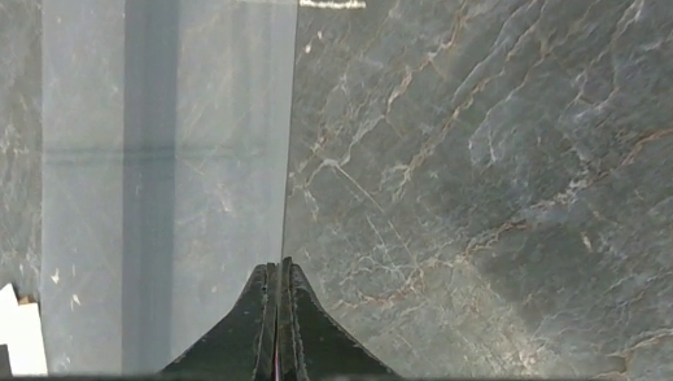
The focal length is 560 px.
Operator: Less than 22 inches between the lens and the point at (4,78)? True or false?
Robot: true
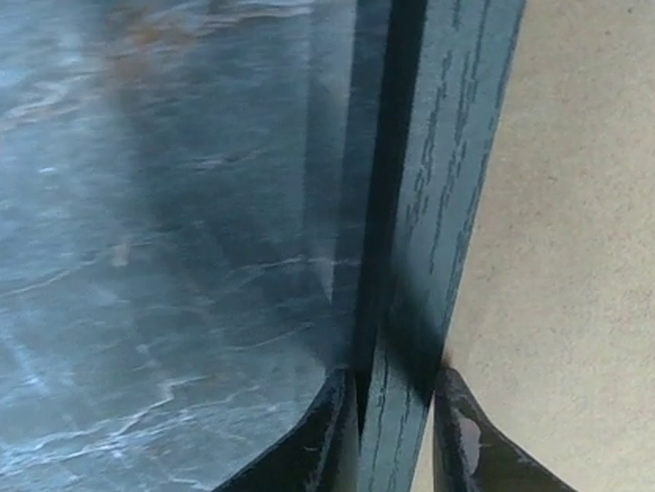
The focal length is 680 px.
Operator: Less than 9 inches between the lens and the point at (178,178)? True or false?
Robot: true
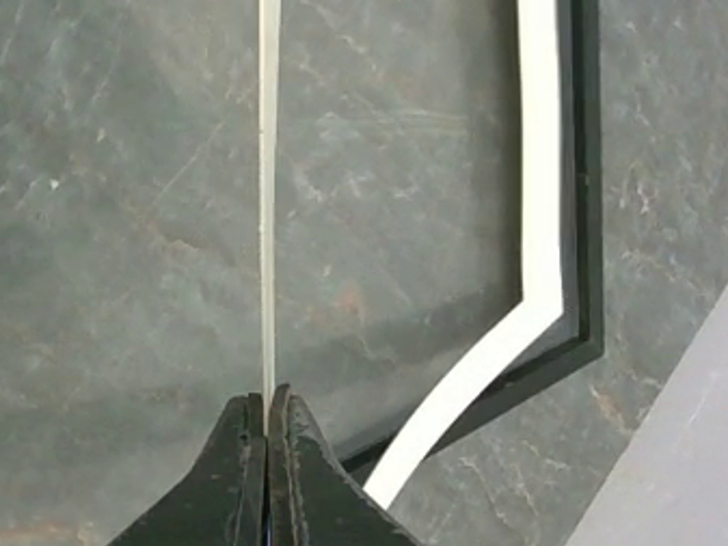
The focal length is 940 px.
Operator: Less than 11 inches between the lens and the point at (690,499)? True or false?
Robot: false
